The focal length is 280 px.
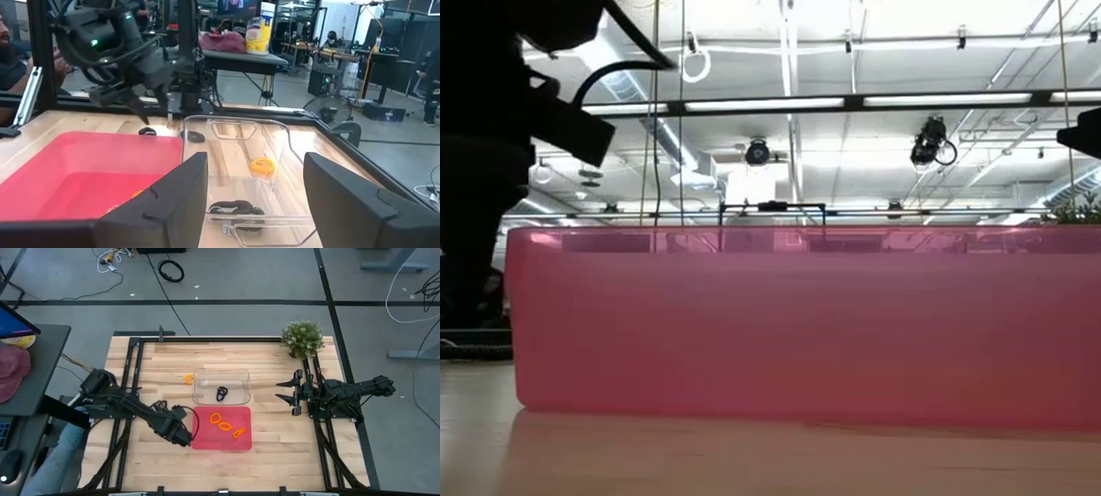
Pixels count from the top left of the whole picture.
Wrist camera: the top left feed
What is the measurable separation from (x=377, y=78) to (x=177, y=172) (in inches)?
180.67

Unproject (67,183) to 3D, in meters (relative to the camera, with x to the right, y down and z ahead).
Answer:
(-0.230, 0.090, 0.428)

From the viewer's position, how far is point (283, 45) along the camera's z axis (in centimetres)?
524.1

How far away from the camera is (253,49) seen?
1.179m

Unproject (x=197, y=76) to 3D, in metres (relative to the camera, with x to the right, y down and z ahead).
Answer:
(-0.056, -0.123, 0.720)

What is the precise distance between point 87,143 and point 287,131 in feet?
1.563

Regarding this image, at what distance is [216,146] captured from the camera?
2.010 feet

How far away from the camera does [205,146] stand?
602 mm

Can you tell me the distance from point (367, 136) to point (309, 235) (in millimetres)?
3364

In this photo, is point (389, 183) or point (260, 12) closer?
point (389, 183)

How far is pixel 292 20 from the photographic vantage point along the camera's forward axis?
5201 millimetres

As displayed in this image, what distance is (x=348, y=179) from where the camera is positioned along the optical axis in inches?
3.10

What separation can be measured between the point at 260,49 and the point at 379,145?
100.70 inches

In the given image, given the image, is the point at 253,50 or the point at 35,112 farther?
the point at 253,50

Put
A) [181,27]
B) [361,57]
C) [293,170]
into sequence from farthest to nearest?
[361,57] → [181,27] → [293,170]

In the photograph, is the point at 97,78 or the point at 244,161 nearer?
the point at 97,78

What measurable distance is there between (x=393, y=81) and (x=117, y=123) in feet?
14.720

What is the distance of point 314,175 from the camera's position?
0.306ft

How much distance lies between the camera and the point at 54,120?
2.176 ft

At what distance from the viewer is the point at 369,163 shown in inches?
22.12

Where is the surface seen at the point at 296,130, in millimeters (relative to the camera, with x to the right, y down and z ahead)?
(214, 16, 761)

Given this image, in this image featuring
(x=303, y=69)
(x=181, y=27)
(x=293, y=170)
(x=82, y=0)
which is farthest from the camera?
(x=303, y=69)

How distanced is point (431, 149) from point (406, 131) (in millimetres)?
560
